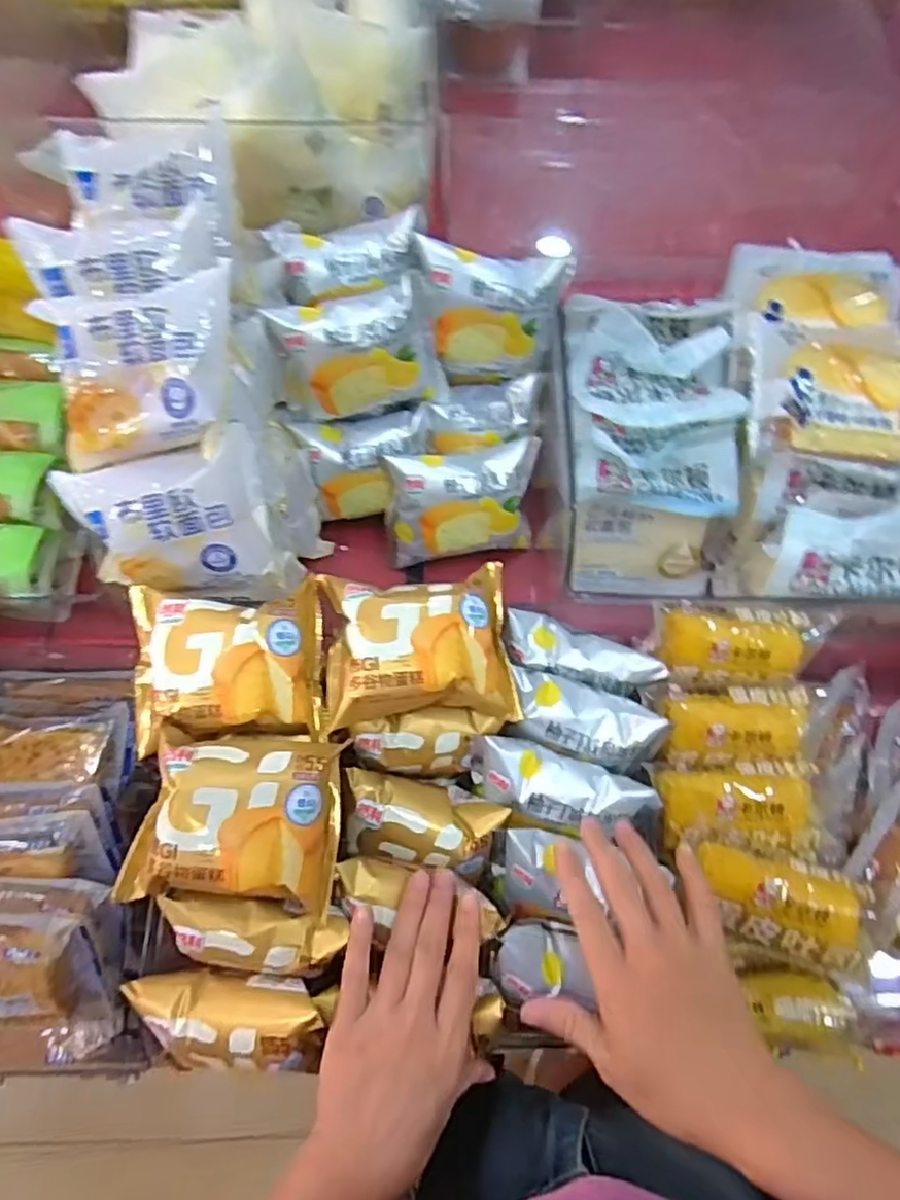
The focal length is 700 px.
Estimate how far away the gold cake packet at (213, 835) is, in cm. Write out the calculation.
Opposite edges: (131, 844), (339, 844)
Physical size: about 12.0 cm
Apparent size = 339 - 131 = 208 px
Depth = focal length * physical size / apparent size = 700 * 12.0 / 208 = 40.4 cm
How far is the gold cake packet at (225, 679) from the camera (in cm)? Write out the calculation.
Opposite edges: (136, 668), (322, 668)
Physical size: about 11.8 cm
Apparent size = 322 - 136 = 186 px
Depth = focal length * physical size / apparent size = 700 * 11.8 / 186 = 44.4 cm
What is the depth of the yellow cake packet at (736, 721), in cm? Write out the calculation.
Opposite edges: (663, 715), (810, 707)
Physical size: about 10.4 cm
Apparent size = sqrt((810 - 663)^2 + (715 - 707)^2) = 147 px
Depth = focal length * physical size / apparent size = 700 * 10.4 / 147 = 49.5 cm
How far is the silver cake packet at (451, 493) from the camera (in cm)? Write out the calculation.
Opposite edges: (385, 512), (526, 492)
Physical size: about 11.8 cm
Apparent size = sqrt((526 - 385)^2 + (512 - 492)^2) = 142 px
Depth = focal length * physical size / apparent size = 700 * 11.8 / 142 = 58.2 cm
